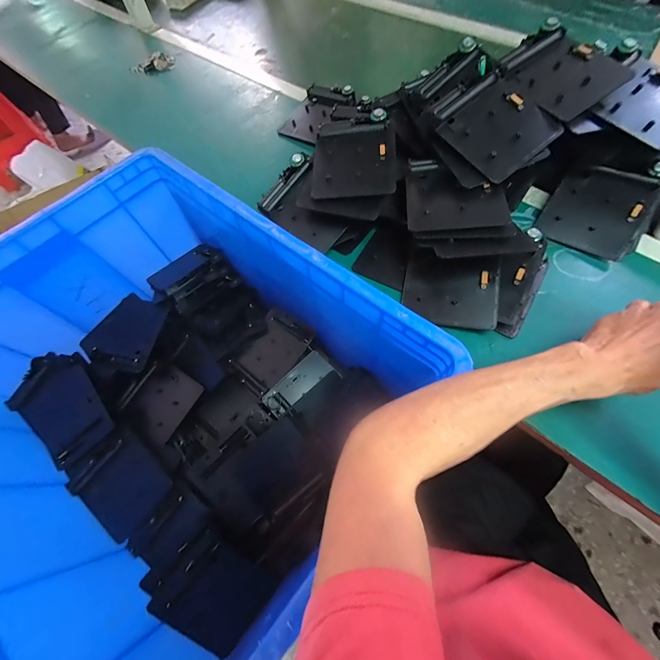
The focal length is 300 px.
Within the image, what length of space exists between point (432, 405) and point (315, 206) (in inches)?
11.88

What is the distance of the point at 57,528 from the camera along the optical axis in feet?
1.25

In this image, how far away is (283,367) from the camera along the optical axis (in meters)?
0.56

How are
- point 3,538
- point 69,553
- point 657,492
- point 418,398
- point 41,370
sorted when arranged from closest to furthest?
point 418,398, point 657,492, point 3,538, point 69,553, point 41,370

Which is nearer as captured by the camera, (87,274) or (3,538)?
(3,538)

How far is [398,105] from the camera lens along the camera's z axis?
0.45 metres

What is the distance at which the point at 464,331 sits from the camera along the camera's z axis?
1.174 feet

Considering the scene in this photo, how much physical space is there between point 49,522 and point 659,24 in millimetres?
1498

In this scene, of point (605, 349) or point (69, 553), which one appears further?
point (69, 553)

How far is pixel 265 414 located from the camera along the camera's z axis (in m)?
0.53

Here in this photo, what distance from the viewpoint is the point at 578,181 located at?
41.1cm

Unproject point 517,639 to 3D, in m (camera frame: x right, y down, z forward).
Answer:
(0.174, 0.287, 0.274)

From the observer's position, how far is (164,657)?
1.151ft

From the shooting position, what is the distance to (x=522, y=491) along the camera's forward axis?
432 millimetres

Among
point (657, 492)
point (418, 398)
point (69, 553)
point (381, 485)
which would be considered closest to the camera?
point (381, 485)

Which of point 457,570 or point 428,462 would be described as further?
point 457,570

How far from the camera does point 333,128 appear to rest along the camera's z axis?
0.42 meters

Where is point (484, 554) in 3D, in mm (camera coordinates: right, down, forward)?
(191, 278, 365)

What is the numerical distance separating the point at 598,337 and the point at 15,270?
733 mm

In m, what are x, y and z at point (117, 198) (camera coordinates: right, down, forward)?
(-0.345, -0.214, 0.480)

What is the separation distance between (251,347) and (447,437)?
1.460 ft

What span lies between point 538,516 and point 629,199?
0.45m

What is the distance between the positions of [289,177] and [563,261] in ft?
1.31
